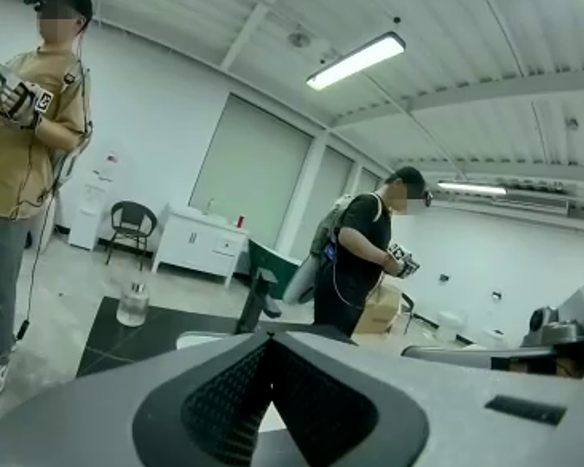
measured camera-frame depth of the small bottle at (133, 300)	45 centimeters
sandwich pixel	No sandwich in view
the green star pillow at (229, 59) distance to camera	Not visible
